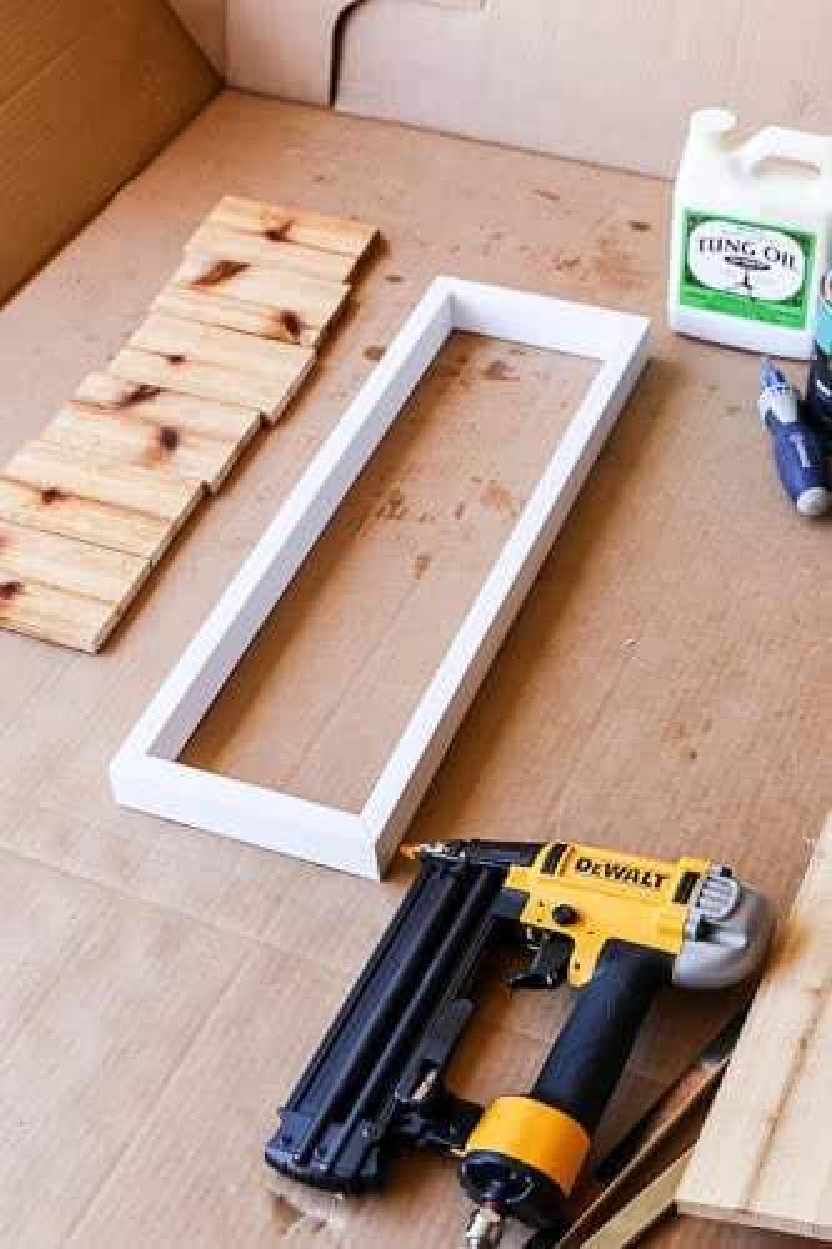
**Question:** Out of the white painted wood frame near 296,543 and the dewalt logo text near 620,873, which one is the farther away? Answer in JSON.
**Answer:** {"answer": "white painted wood frame"}

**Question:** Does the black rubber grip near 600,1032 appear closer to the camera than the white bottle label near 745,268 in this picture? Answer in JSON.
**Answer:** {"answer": true}

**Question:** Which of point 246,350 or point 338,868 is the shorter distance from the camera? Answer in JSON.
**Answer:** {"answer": "point 338,868"}

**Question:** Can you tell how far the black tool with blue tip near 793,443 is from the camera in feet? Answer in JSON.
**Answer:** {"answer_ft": 6.2}

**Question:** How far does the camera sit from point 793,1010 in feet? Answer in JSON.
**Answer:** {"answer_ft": 5.1}

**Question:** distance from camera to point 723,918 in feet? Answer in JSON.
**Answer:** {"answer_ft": 5.1}

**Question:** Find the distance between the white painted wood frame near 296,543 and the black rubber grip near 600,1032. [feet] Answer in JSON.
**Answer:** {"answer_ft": 1.6}

